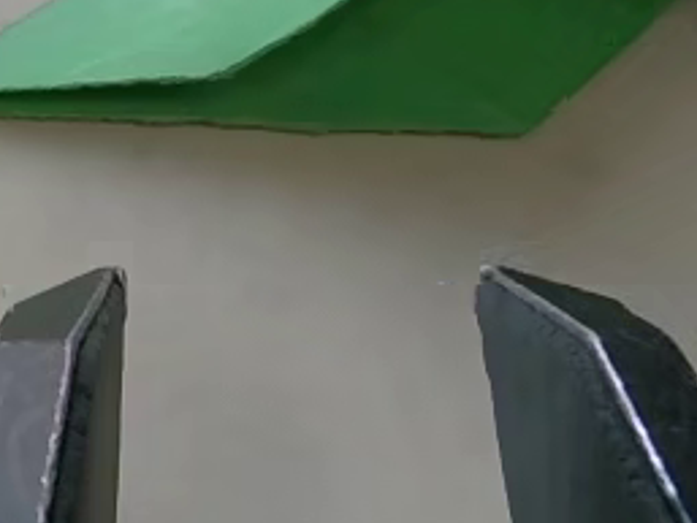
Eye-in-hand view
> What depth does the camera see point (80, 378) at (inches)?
Approximately 2.8 in
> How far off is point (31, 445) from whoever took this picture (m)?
Approximately 0.066 m
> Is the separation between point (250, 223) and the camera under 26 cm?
Yes
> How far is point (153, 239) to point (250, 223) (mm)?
Approximately 14 mm
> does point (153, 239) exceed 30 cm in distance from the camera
No
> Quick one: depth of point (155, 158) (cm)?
Approximately 15.4 cm
